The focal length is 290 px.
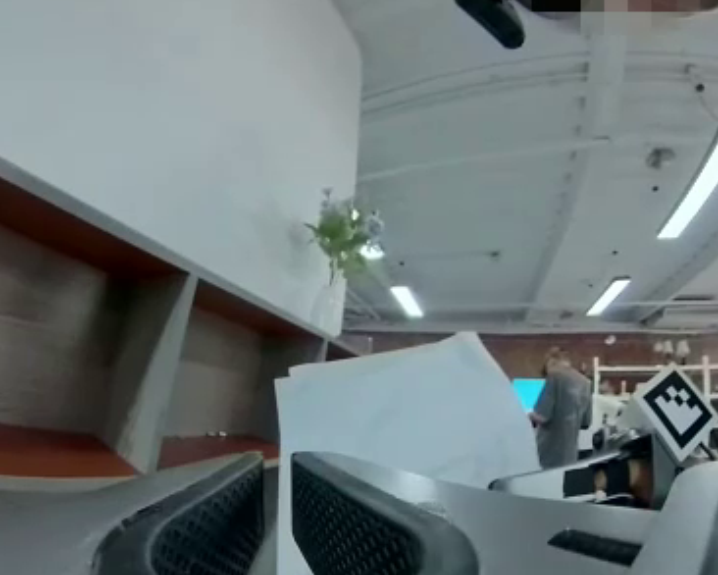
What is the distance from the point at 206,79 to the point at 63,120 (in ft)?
0.98

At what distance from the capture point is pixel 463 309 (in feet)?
16.39

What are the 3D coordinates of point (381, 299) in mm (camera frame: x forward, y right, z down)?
(4925, 369, 189)

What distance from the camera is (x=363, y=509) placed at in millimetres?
71

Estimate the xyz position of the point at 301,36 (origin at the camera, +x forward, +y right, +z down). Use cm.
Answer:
(80.3, -13.2, -81.5)

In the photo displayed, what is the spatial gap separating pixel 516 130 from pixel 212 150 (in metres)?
2.10

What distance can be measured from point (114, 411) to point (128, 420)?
0.04 metres

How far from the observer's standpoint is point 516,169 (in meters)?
2.22

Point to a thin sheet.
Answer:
(410, 407)

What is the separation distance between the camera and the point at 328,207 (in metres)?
0.63

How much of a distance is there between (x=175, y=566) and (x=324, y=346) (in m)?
0.48

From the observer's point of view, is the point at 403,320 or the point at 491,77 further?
the point at 403,320

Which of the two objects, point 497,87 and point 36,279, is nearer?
point 36,279

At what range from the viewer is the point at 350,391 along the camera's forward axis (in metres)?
0.26

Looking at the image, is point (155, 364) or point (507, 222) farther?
point (507, 222)

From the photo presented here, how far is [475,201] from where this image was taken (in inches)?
103.63

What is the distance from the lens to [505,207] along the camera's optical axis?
8.710ft

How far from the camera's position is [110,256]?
222 millimetres
